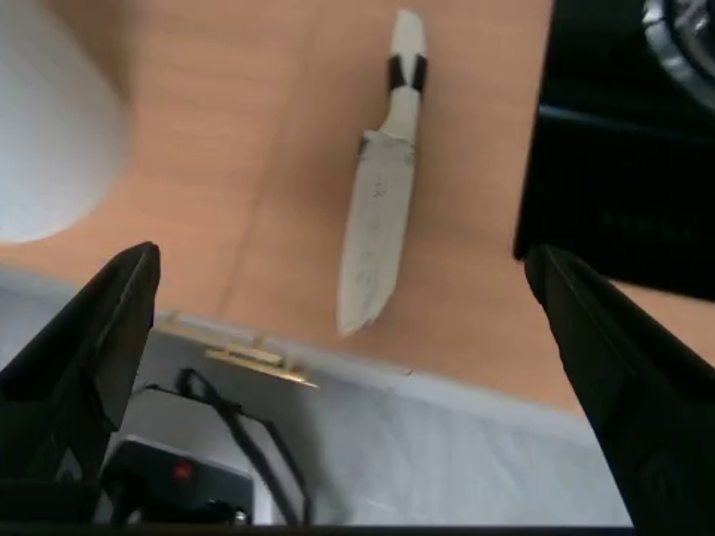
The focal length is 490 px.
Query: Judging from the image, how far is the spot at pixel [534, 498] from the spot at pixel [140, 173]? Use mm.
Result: approximately 940 millimeters
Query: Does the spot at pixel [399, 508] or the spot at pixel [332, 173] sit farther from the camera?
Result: the spot at pixel [399, 508]
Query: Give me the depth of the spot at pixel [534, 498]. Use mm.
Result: approximately 980 millimeters
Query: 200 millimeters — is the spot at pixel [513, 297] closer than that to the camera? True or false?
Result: false
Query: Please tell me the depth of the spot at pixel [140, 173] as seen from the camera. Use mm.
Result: approximately 410 millimeters
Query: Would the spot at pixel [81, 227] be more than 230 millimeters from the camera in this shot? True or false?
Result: true
